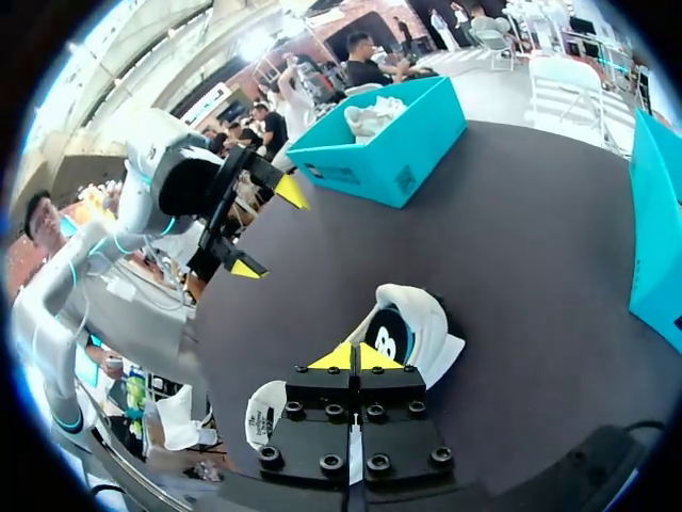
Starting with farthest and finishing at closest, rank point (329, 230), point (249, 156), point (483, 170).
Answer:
point (329, 230), point (483, 170), point (249, 156)

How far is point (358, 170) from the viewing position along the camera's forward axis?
368 millimetres

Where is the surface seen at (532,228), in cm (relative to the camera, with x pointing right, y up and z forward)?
(24.4, 4.7, 23.9)

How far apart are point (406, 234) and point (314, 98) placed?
463.4cm

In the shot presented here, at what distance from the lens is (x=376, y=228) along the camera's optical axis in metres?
0.401

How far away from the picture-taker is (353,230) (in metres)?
0.433

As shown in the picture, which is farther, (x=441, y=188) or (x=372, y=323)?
(x=441, y=188)

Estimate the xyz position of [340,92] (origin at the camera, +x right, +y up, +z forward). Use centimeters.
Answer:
(-33.9, 358.2, 372.7)

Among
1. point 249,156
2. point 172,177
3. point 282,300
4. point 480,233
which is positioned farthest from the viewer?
point 282,300

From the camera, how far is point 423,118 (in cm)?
33.2

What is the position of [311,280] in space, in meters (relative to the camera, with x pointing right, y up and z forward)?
(-0.086, -0.033, 0.424)

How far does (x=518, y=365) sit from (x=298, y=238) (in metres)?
0.499

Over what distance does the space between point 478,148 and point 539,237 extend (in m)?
0.240

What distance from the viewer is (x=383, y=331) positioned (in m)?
0.200

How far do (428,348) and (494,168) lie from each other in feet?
1.117

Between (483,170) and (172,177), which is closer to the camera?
(172,177)

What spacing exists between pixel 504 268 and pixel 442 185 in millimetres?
198

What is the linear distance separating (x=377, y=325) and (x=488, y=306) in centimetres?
14.0

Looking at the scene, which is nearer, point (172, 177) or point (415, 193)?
point (172, 177)

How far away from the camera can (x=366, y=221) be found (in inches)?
16.79

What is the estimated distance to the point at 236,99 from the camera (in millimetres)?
4537

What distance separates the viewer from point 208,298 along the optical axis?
690 mm

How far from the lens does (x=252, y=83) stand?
14.423 feet
